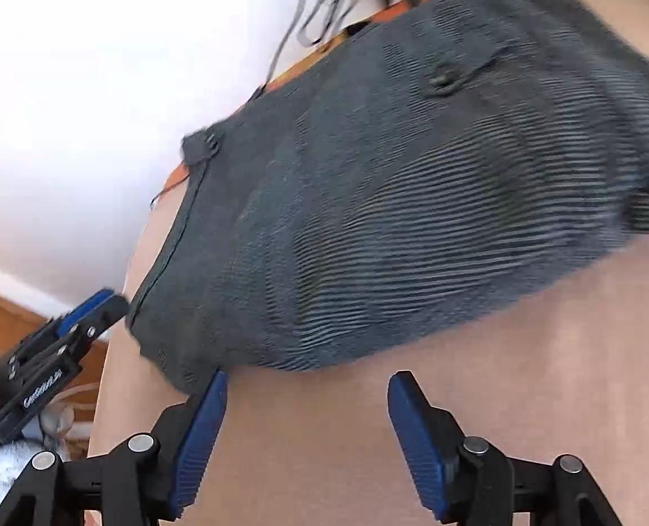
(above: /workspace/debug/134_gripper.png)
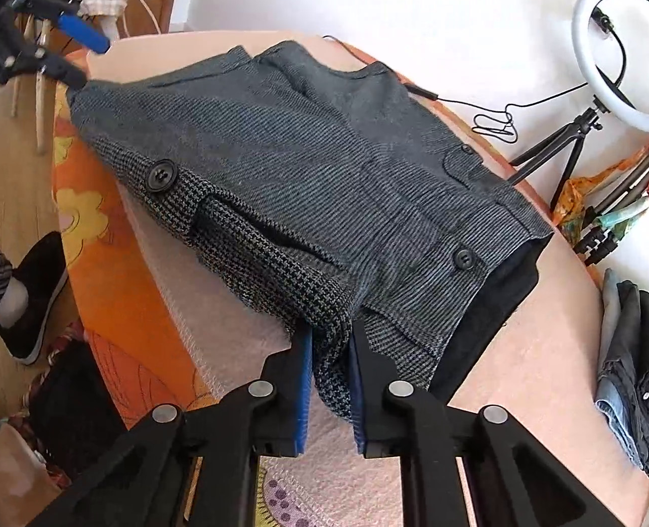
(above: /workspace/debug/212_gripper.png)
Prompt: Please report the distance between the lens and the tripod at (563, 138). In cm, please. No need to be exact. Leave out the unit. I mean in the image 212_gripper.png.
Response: 36

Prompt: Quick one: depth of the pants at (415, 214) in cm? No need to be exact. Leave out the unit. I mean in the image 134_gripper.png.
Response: 11

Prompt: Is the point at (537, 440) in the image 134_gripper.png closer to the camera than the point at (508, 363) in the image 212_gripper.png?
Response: yes

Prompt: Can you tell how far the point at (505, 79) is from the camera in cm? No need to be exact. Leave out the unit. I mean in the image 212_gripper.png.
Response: 43

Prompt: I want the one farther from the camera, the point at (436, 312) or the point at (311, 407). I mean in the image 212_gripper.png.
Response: point at (436, 312)

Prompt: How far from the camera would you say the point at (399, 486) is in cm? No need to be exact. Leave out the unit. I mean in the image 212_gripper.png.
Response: 14

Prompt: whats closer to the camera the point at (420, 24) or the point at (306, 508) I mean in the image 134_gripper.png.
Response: point at (306, 508)

